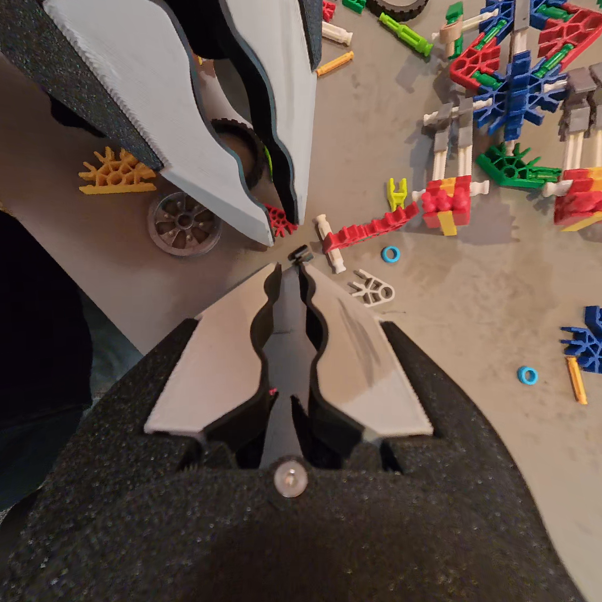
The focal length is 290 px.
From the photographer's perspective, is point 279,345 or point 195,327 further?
point 279,345

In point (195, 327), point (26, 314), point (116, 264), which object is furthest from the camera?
point (26, 314)

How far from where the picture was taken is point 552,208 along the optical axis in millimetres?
177

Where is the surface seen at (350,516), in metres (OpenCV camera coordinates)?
(0.008, 0.035, 0.048)

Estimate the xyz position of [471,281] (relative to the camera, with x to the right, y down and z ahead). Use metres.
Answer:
(0.098, -0.012, 0.168)

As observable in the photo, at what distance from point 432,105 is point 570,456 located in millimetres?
217

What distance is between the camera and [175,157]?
0.297 ft

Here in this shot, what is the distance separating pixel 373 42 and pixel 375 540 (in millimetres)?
239

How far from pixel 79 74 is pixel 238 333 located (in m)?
0.08

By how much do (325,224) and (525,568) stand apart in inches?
5.53

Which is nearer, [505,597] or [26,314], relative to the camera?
[505,597]

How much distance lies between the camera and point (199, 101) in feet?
0.28

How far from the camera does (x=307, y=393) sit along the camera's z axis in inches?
6.08

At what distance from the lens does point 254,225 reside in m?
0.12

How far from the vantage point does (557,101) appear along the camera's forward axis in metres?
0.14

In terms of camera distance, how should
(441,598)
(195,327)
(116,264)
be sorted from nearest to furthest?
(441,598) → (195,327) → (116,264)

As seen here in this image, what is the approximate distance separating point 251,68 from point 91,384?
1.058 ft

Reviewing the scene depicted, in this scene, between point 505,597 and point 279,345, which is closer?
point 505,597

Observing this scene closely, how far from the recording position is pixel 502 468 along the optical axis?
0.06m

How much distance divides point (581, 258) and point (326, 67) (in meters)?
0.19

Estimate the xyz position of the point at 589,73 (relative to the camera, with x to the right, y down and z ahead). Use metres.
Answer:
(0.128, -0.102, 0.130)

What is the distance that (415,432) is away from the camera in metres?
0.07

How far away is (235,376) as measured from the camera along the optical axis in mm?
75
